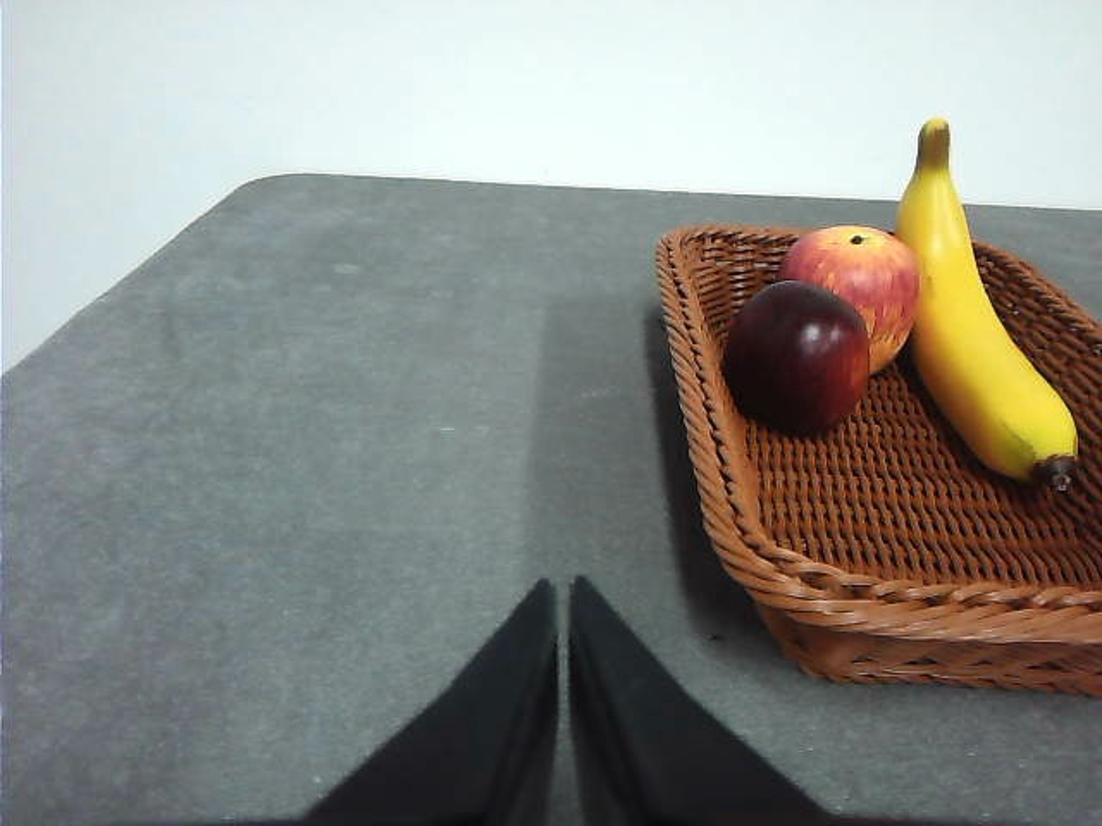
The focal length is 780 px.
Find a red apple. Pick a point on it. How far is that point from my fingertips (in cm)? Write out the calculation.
Where the fingertips would meet: at (570, 601), depth ≈ 12.3 cm
Red apple: at (856, 277), depth ≈ 36.3 cm
Forward = object depth − fingertip depth = 36.3 − 12.3 = 24.0 cm
Right of the fingertips ≈ 13.4 cm
Down from the fingertips ≈ -9.3 cm
Total distance = √(forward² + right² + down²) = √(24.0² + 13.4² + (-9.3)²) = 29.0 cm
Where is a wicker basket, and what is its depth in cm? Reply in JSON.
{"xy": [724, 499], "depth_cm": 23.3}
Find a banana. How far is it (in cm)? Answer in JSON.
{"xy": [975, 329], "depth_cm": 36.3}
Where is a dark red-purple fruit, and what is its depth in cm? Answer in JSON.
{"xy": [796, 353], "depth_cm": 32.8}
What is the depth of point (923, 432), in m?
0.361
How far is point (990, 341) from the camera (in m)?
0.356
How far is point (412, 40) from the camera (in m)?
0.628
